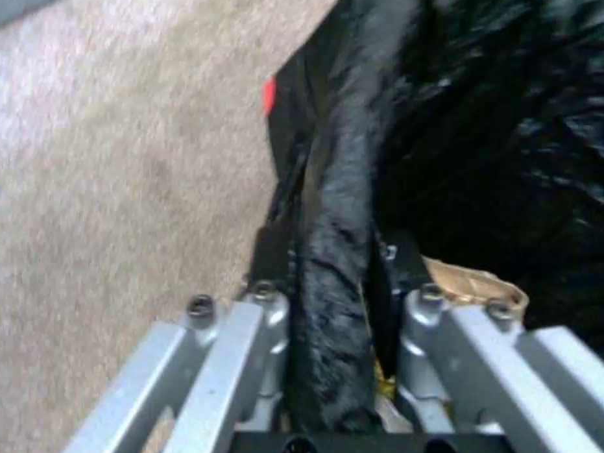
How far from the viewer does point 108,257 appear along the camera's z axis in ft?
1.022

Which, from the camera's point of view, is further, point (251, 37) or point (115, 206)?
point (251, 37)

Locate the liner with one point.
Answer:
(329,253)

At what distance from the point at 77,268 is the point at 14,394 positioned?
8.9cm

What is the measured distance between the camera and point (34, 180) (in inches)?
12.15

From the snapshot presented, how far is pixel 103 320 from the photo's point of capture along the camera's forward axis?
298mm

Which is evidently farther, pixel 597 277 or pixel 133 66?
pixel 133 66

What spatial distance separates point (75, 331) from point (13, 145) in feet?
0.511

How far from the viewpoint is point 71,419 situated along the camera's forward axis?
27.4 cm

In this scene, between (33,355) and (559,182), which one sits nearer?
(559,182)

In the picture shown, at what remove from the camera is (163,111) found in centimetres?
36.3

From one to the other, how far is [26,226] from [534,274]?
435mm

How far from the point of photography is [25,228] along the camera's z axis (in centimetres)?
29.7

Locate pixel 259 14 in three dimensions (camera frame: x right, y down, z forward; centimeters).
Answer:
(-5.9, -21.9, 43.3)

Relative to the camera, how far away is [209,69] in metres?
0.393

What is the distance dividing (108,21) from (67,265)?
22.1 cm

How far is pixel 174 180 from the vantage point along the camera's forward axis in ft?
1.142

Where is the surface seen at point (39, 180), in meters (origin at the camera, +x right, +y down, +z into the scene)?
(-0.260, -0.034, 0.310)
